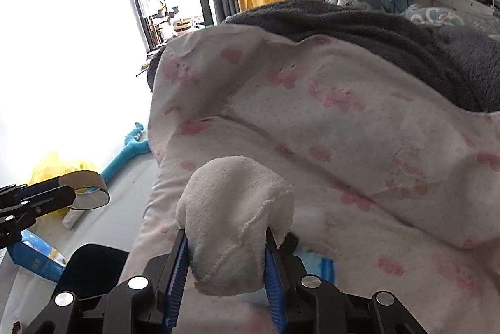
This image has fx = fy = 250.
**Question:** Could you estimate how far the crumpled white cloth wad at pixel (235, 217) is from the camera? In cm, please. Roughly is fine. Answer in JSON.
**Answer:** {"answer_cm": 11}

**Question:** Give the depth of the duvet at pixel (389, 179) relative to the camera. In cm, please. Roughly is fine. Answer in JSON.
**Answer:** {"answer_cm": 22}

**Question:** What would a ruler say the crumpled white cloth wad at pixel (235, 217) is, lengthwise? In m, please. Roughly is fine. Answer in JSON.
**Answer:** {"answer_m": 0.07}

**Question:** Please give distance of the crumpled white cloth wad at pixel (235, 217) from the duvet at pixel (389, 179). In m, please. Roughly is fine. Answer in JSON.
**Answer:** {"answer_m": 0.20}

